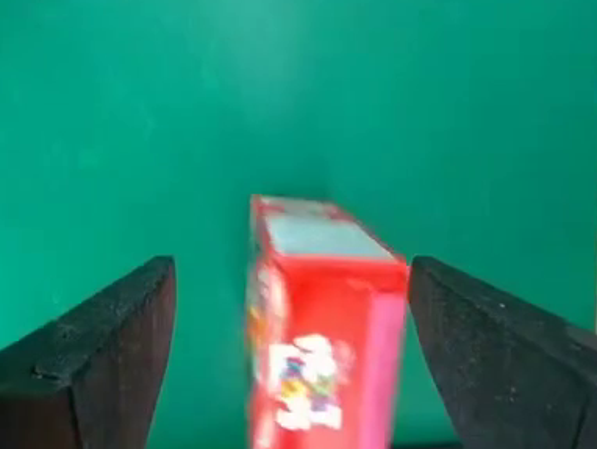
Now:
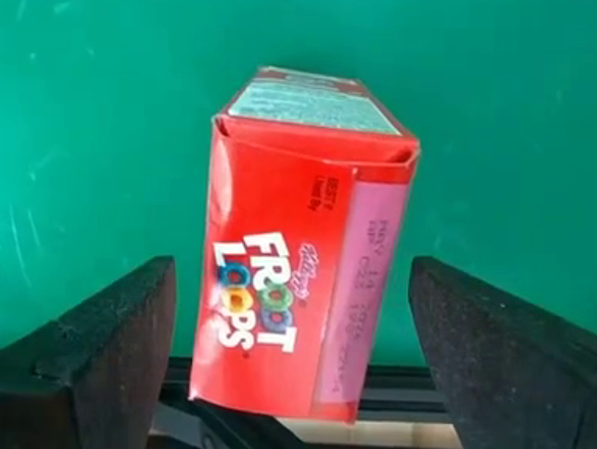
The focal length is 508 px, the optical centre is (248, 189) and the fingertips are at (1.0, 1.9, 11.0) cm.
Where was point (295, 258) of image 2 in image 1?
[335, 354]
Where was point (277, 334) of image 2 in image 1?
[324, 413]
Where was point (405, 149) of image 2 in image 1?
[401, 268]
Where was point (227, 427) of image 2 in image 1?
out of view
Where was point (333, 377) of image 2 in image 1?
[368, 443]
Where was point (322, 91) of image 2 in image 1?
[320, 221]
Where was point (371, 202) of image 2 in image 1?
[383, 308]
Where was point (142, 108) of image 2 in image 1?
[158, 235]
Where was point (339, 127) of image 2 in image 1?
[355, 255]
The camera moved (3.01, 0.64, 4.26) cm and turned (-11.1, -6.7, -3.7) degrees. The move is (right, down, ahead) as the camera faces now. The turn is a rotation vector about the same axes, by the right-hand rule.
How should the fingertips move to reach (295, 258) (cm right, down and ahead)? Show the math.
Match in image 1: (335, 354)
Lens distortion: small
With the camera's turn undone = (335, 354) rotated by (11.1, 6.7, 3.7) degrees = (385, 260)
Disparity in x = 385 - 295 = 90 px
Pixels from centre = 385 - 248 = 137 px
Depth = (focal length * move right - pixels from centre * move ahead) / disparity = (508 * 3.01 - 137 * 4.26) / 90 = (1529.08 - 583.62) / 90 = 945.46 / 90 = 10.5 cm
Right of the camera = (x - centre x) * depth / focal length = (295 - 248) * 10.5 / 508 = 1.0 cm
Down from the camera = (y - centre y) * depth / focal length = (258 - 189) * 10.5 / 508 = 1.4 cm
Offset = (right, down, depth) - fingertips = (1.0, 1.4, 10.5) - (1.0, 1.9, 11.0) = (0.0, -0.5, -0.5) cm
Between the fingers? yes
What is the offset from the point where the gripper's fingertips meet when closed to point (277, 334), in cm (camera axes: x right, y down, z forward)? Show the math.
Match in image 1: (324, 413)
Lens distortion: small
With the camera's turn undone = (324, 413) rotated by (11.1, 6.7, 3.7) degrees = (368, 313)
Disparity in x = 368 - 277 = 91 px
Pixels from centre = 368 - 248 = 120 px
Depth = (focal length * move right - pixels from centre * move ahead) / disparity = (508 * 3.01 - 120 * 4.26) / 91 = (1529.08 - 511.2) / 91 = 1017.88 / 91 = 11.2 cm
Right of the camera = (x - centre x) * depth / focal length = (277 - 248) * 11.2 / 508 = 0.6 cm
Down from the camera = (y - centre y) * depth / focal length = (334 - 189) * 11.2 / 508 = 3.2 cm
Offset = (right, down, depth) - fingertips = (0.6, 3.2, 11.2) - (1.0, 1.9, 11.0) = (-0.4, 1.3, 0.2) cm
Between the fingers? maybe
